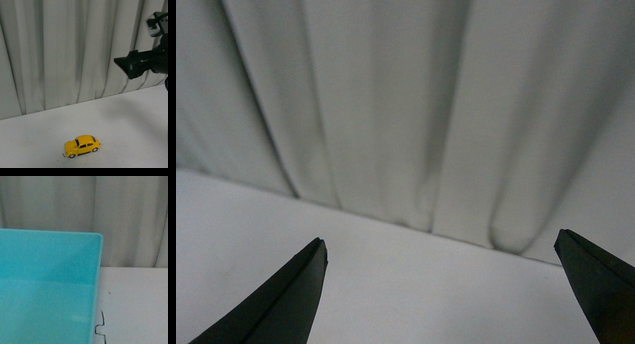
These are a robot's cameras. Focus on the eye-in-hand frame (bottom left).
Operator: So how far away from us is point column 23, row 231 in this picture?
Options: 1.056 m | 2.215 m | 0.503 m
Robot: 0.503 m
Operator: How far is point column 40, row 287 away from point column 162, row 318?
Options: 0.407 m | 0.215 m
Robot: 0.215 m
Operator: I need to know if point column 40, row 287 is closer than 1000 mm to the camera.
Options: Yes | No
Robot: Yes
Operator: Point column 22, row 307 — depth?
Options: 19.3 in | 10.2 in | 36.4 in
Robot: 19.3 in
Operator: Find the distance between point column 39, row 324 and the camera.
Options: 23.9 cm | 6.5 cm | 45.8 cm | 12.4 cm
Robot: 45.8 cm
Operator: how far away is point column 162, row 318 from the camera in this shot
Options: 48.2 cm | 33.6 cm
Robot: 48.2 cm
